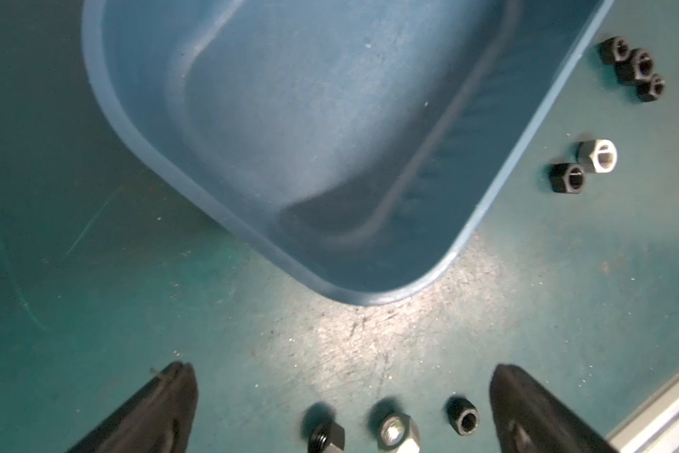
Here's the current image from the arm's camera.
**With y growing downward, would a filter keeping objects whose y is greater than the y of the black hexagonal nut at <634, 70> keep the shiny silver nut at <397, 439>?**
yes

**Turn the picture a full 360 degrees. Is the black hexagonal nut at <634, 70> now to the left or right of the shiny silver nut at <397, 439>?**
right

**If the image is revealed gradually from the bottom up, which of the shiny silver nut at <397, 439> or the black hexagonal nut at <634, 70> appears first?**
the shiny silver nut

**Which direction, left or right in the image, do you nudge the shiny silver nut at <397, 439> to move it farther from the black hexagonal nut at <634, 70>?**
left

